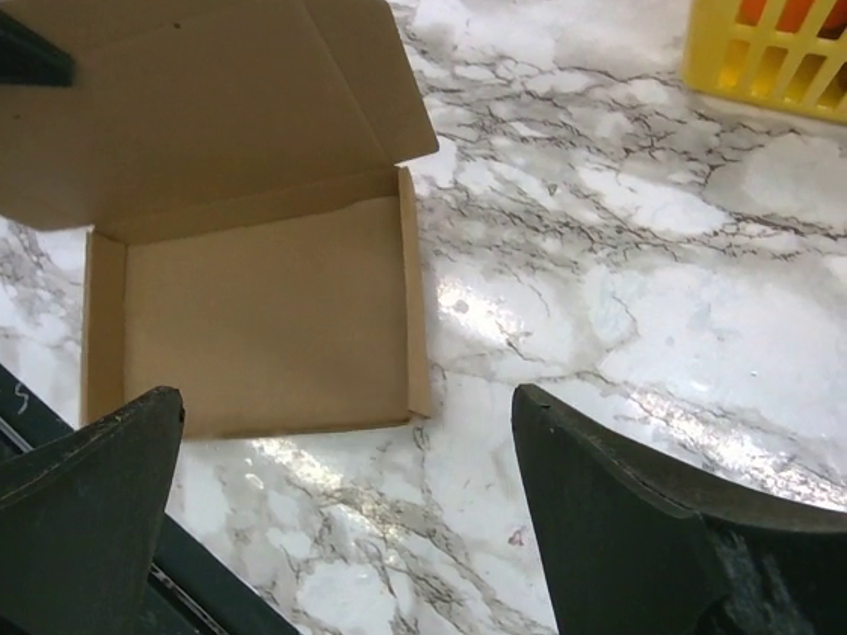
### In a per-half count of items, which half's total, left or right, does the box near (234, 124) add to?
Left

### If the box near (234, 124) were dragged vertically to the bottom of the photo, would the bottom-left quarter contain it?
Yes

